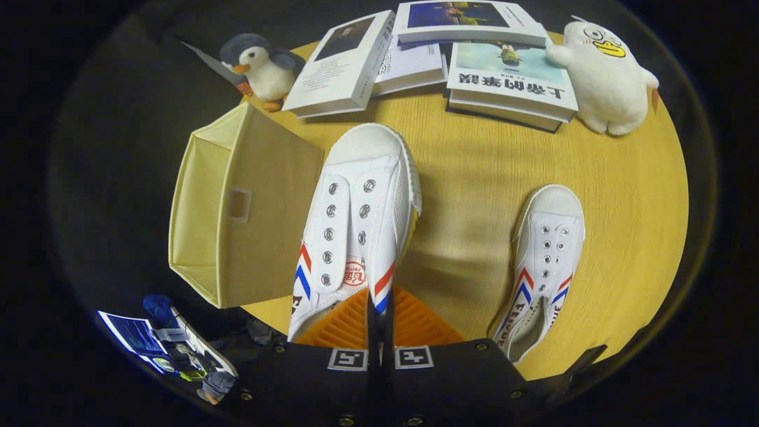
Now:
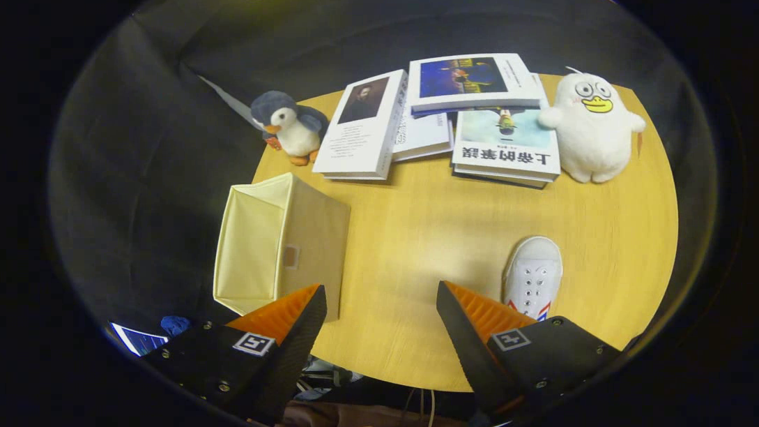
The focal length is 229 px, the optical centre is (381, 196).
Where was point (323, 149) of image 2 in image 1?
[295, 86]
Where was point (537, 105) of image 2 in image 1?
[543, 45]
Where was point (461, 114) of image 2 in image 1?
[456, 45]
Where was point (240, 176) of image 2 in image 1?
hidden
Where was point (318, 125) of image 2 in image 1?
[291, 63]
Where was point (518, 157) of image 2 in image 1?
[527, 87]
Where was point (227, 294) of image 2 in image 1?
[183, 261]
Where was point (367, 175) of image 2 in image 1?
[343, 106]
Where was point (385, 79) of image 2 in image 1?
[371, 18]
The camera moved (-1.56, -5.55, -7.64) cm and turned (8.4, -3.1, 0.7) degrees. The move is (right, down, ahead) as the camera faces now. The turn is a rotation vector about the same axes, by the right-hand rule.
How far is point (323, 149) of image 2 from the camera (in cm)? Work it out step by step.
Match in image 1: (295, 86)
Lens distortion: too large to triangulate
Depth by eye ≈ 47.0 cm
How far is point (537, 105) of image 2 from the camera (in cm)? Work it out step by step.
Match in image 1: (543, 45)
Lens distortion: too large to triangulate
Depth by eye ≈ 29.3 cm
